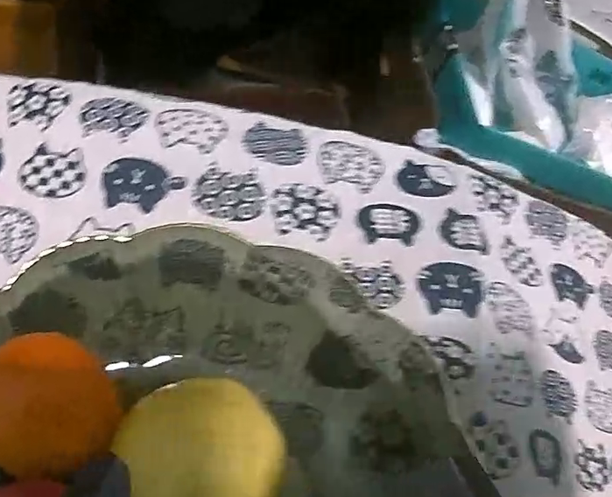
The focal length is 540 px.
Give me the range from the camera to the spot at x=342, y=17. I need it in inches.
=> Around 23.4 in.
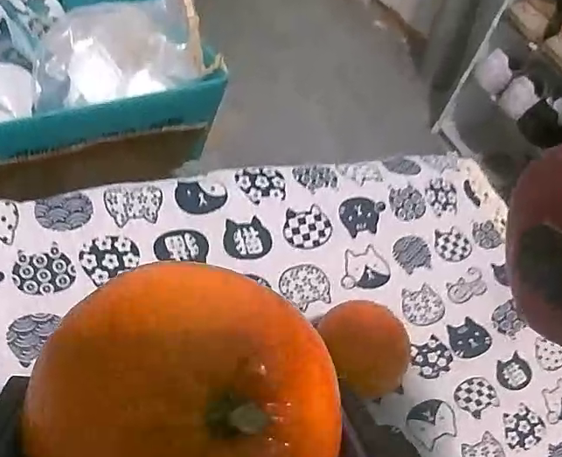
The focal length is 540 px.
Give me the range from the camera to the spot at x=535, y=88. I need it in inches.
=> Around 42.2 in.
